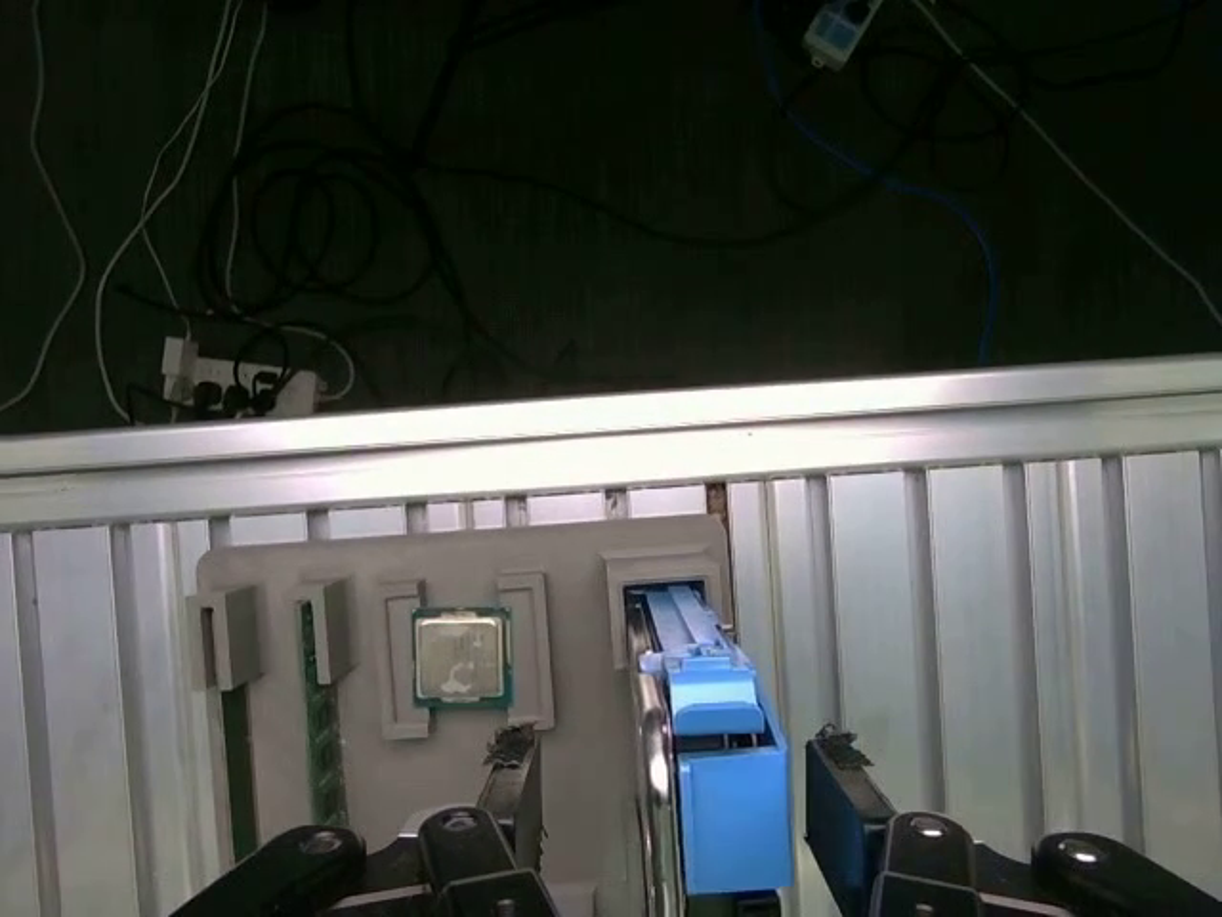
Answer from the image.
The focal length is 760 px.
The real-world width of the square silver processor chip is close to 3.5cm.
